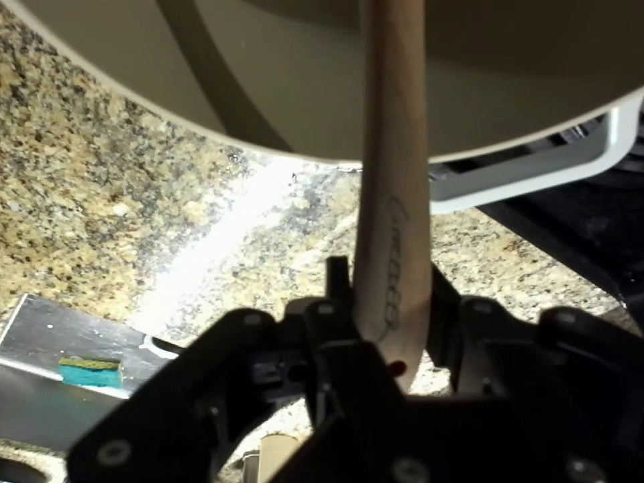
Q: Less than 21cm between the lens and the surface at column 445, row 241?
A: no
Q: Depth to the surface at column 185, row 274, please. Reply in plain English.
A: I'd say 49.1cm.
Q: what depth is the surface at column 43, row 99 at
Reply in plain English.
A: It's roughly 34.1cm from the lens.
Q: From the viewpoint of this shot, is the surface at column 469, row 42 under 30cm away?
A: yes
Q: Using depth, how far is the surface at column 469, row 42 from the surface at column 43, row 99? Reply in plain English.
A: Best guess: 29.2cm.
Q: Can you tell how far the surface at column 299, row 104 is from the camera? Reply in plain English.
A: 20.4cm from the camera.
